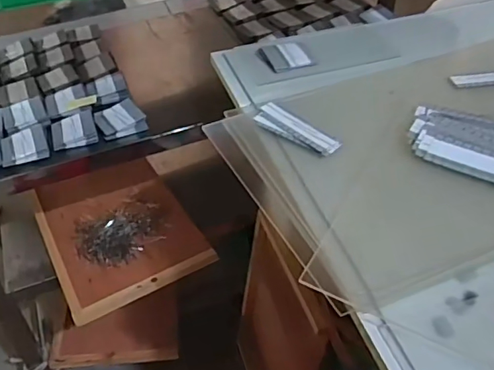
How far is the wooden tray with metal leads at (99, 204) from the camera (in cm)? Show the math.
Opposite edges: (70, 314), (214, 249)
Actual size ≈ 33.7 cm
Apparent size = √((214 − 70)² + (314 − 249)²) = 158 px
Focal length ≈ 500 px
Depth = focal length × actual size / apparent size = 500 × 33.7 / 158 = 106.6 cm
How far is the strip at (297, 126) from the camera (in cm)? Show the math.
Opposite edges: (258, 109), (332, 154)
Actual size ≈ 11.6 cm
Apparent size = √((332 − 258)² + (154 − 109)²) = 87 px
Depth = focal length × actual size / apparent size = 500 × 11.6 / 87 = 66.7 cm
